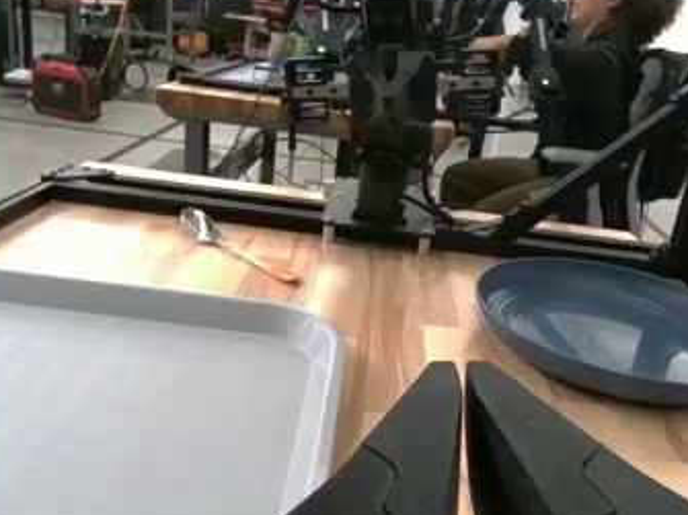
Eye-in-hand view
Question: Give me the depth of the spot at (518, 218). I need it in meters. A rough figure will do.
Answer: The range from the camera to the spot at (518, 218) is 0.76m.

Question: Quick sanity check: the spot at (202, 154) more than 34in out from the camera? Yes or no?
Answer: Yes.

